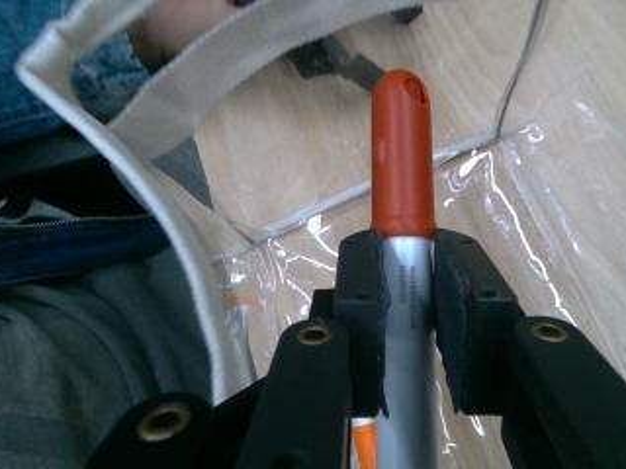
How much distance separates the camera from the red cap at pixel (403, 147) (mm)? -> 125 mm
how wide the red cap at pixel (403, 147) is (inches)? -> 0.7 in
